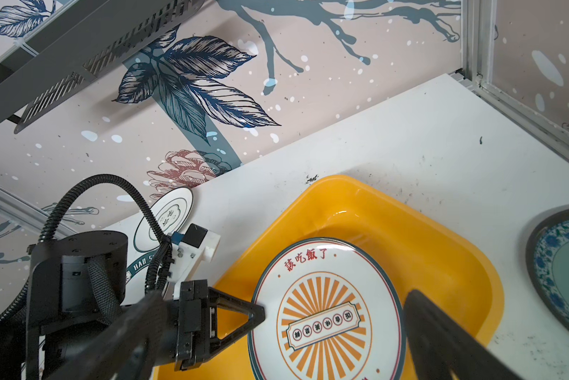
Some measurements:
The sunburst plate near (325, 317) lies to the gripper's right.
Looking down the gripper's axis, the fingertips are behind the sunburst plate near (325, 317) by 12.2 cm.
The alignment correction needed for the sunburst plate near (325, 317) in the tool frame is 4.8 cm right and 19.6 cm down.
